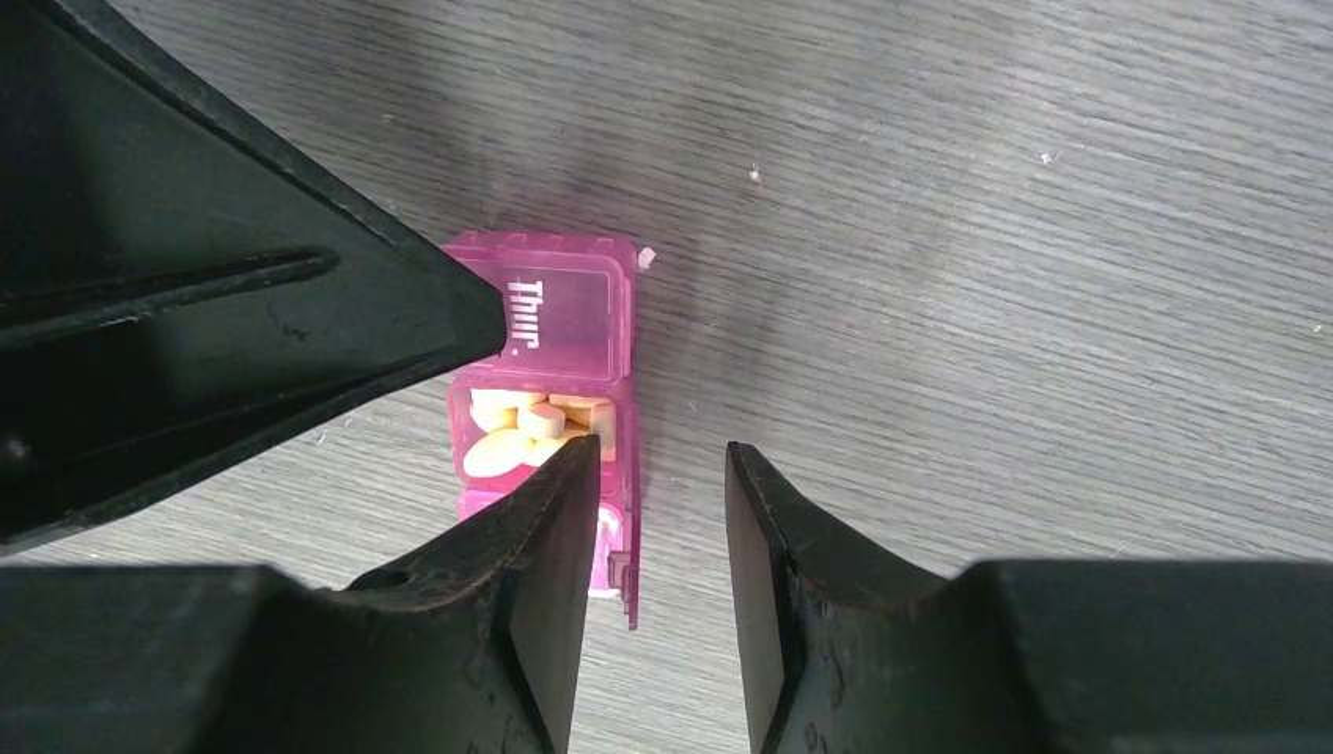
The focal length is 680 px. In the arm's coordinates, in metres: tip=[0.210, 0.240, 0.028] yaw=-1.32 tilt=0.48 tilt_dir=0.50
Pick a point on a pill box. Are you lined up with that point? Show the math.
Pill box: at (561, 275)
Spot straight below the gripper: (667, 418)
Offset right in the picture ≈ -0.017 m
Offset up in the picture ≈ 0.042 m
Picture right, in the arm's axes = (cos(yaw), sin(yaw)) = (cos(-1.32), sin(-1.32)) = (0.248, -0.969)
Picture up, in the arm's axes = (-sin(yaw), cos(yaw)) = (0.969, 0.248)
Move = offset right × picture right + offset up × picture up = -0.017 × (0.248, -0.969) + 0.042 × (0.969, 0.248) = (0.036, 0.027) m
Target = tip + move = (0.210, 0.240) + (0.036, 0.027) = (0.246, 0.267) m
Distance to move = √(0.036² + 0.027²) = 0.045 m
Lined up (within 0.02 m)? 0.045 ≥ 0.02, so no
